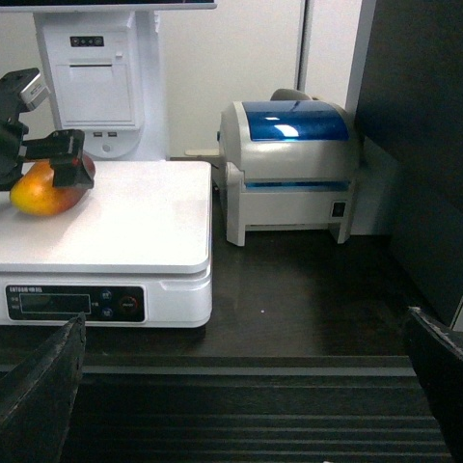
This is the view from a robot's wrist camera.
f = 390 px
Operator: How far to the side of the end effector does the mango at (x=46, y=190) lie?
Robot: Left by 0.181 metres.
Operator: How much more must the gripper move forward for its fingers to be level with the mango at (x=46, y=190)?
Robot: About 0.304 metres.
